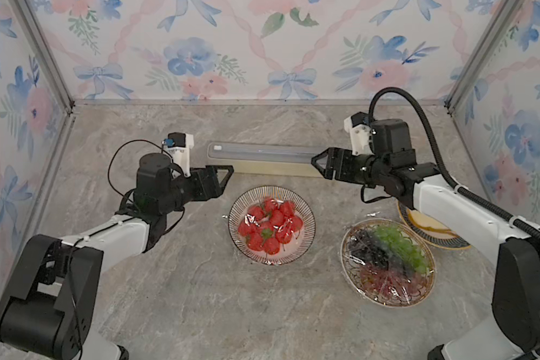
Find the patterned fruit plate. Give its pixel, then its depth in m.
(354, 281), 0.863 m
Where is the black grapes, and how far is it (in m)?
(365, 245), 0.901 m
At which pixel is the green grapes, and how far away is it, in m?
(394, 236), 0.915 m
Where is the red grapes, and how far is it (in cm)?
(389, 285), 84.1 cm
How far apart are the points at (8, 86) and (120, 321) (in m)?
0.610
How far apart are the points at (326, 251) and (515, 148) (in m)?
0.544
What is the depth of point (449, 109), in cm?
124.6
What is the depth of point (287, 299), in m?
0.867
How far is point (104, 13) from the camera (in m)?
1.039
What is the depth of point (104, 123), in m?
1.188
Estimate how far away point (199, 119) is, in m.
1.200
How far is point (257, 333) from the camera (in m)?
0.828
